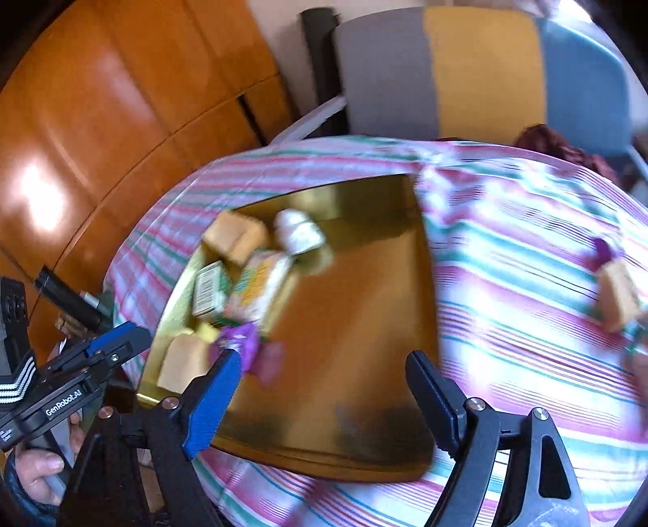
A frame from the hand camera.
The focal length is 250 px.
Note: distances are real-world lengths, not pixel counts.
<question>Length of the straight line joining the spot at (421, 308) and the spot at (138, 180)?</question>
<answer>I'd say 99.7 cm.</answer>
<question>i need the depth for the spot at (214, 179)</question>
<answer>About 59.1 cm from the camera.</answer>
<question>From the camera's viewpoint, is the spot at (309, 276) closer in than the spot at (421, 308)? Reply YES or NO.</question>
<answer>NO</answer>
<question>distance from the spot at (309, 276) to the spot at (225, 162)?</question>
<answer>About 57.6 cm apart.</answer>
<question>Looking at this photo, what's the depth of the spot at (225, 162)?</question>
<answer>Roughly 63.7 cm from the viewpoint.</answer>
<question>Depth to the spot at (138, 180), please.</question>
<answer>Close to 68.3 cm.</answer>
